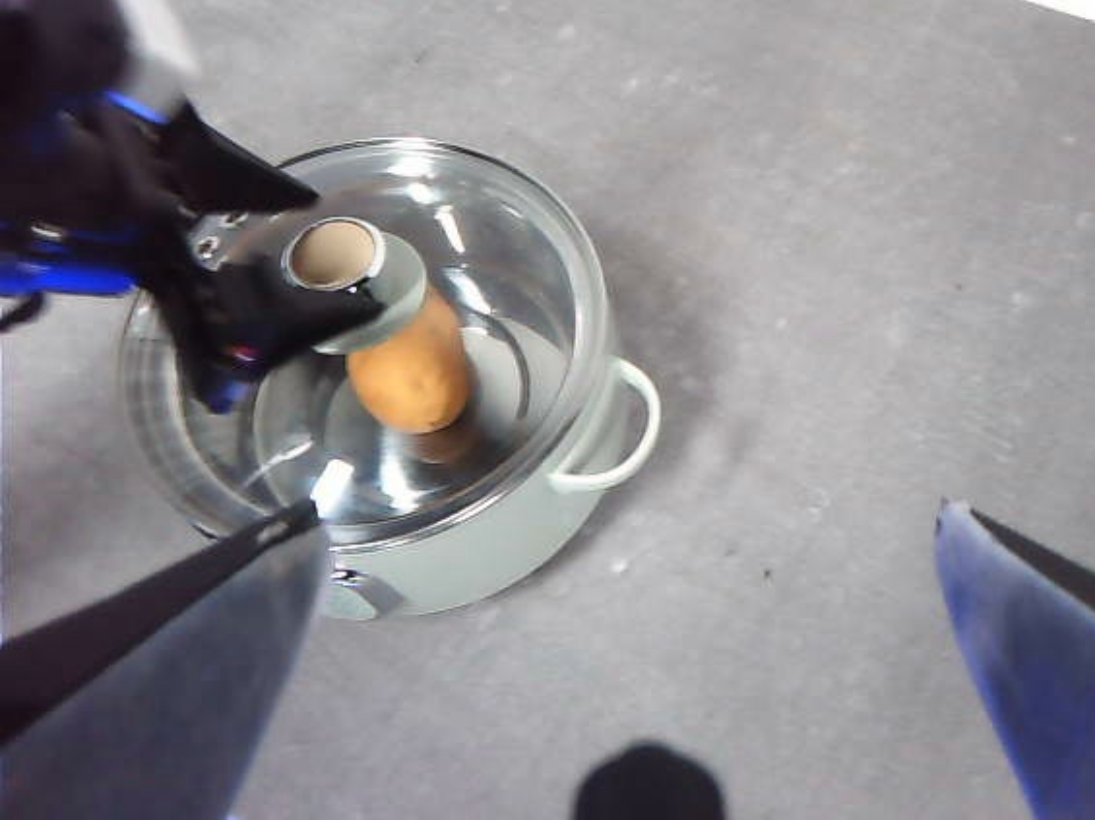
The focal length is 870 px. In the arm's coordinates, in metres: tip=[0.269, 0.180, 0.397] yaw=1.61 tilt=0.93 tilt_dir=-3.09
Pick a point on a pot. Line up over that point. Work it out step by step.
Pot: at (582, 452)
Spot straight below the gripper: (635, 787)
Error right in the picture ≈ -0.028 m
Error up in the picture ≈ 0.133 m
Picture right, in the arm's axes = (cos(yaw), sin(yaw)) = (cos(1.61), sin(1.61)) = (-0.039, 0.999)
Picture up, in the arm's axes = (-sin(yaw), cos(yaw)) = (-0.999, -0.039)
Move = error right × picture right + error up × picture up = -0.028 × (-0.039, 0.999) + 0.133 × (-0.999, -0.039) = (-0.132, -0.033) m
Goal = tip + move = (0.269, 0.180) + (-0.132, -0.033) = (0.137, 0.147) m
Distance to move = √((-0.132)² + (-0.033)²) = 0.136 m
Already lined up (within 0.02 m)? 0.136 ≥ 0.02, so no
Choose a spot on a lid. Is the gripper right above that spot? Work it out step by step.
Lid: at (485, 260)
Spot straight below the gripper: (635, 787)
Error right in the picture ≈ -0.092 m
Error up in the picture ≈ 0.270 m
Picture right, in the arm's axes = (cos(yaw), sin(yaw)) = (cos(1.61), sin(1.61)) = (-0.039, 0.999)
Picture up, in the arm's axes = (-sin(yaw), cos(yaw)) = (-0.999, -0.039)
Move = error right × picture right + error up × picture up = -0.092 × (-0.039, 0.999) + 0.270 × (-0.999, -0.039) = (-0.266, -0.102) m
Goal = tip + move = (0.269, 0.180) + (-0.266, -0.102) = (0.003, 0.078) m
Distance to move = √((-0.266)² + (-0.102)²) = 0.285 m
Lined up (within 0.02 m)? 0.285 ≥ 0.02, so no
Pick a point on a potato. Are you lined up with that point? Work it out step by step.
Potato: at (409, 375)
Spot straight below the gripper: (635, 787)
Error right in the picture ≈ -0.123 m
Error up in the picture ≈ 0.184 m
Picture right, in the arm's axes = (cos(yaw), sin(yaw)) = (cos(1.61), sin(1.61)) = (-0.039, 0.999)
Picture up, in the arm's axes = (-sin(yaw), cos(yaw)) = (-0.999, -0.039)
Move = error right × picture right + error up × picture up = -0.123 × (-0.039, 0.999) + 0.184 × (-0.999, -0.039) = (-0.179, -0.130) m
Goal = tip + move = (0.269, 0.180) + (-0.179, -0.130) = (0.090, 0.050) m
Distance to move = √((-0.179)² + (-0.130)²) = 0.221 m
Lined up (within 0.02 m)? 0.221 ≥ 0.02, so no
